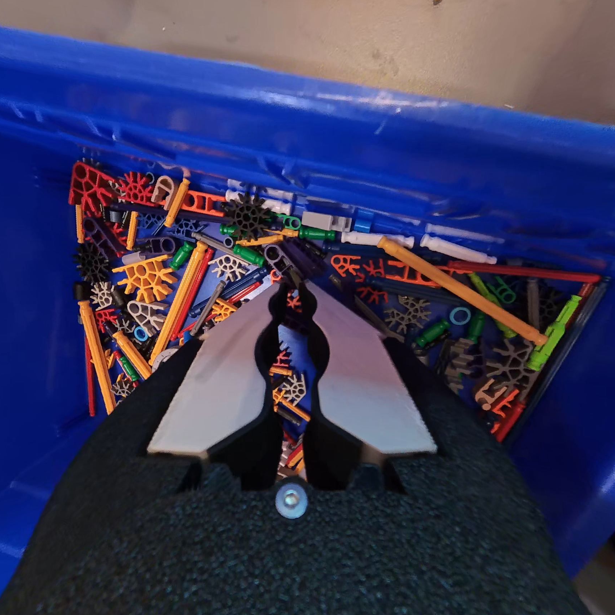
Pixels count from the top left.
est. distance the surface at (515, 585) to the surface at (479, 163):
64mm
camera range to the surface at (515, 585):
42mm
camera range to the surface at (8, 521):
146mm
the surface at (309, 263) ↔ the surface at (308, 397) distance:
80mm
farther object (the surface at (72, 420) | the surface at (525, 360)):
The surface at (72, 420)
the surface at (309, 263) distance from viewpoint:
144mm
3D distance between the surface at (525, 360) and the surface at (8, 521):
279mm
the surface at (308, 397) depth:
171mm
